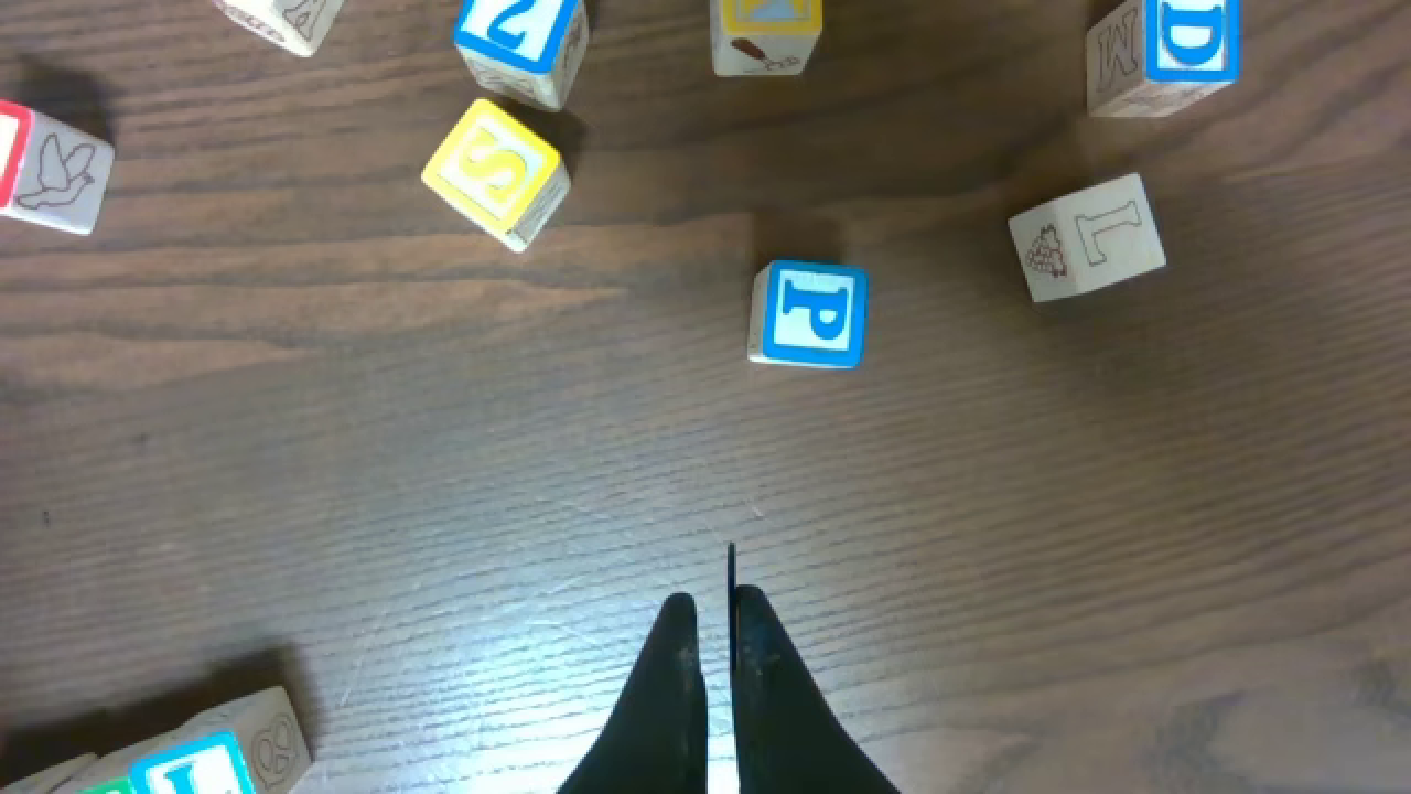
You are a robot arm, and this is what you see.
Which would a vertical shutter slit moving right-to-left across the frame expose first, the yellow-faced cube at [741, 51] or the block at [497, 175]?
Answer:
The yellow-faced cube.
Numbering the items starting from the image's left edge, which gets number 1, the blue-edged cube at [810, 296] or the block at [497, 175]?
Answer:
The block.
